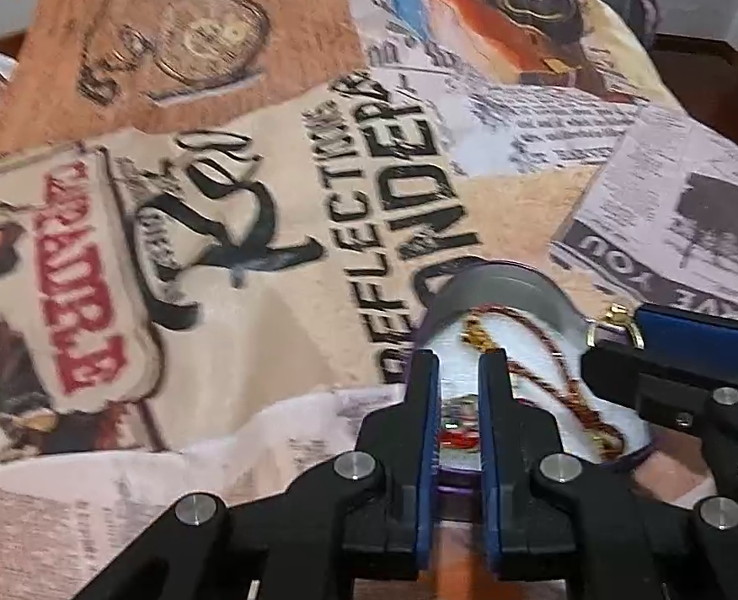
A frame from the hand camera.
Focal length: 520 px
What is the distance between the camera and point (660, 343)? Give it in metres.
0.14
Compare point (547, 36) with point (581, 533): which one is closer to the camera?
point (581, 533)
Find the depth of point (570, 565). Give it in metres.
0.07
Which is farther out, point (668, 546) or point (623, 403)?
point (623, 403)
How much distance separates the camera from point (88, 549)? Give it in metres.
0.16
Please estimate how far point (668, 546) lies from point (660, 343). Give it in metres.
0.09
How far is point (581, 533) to point (88, 549)? Give it in metres.
0.17
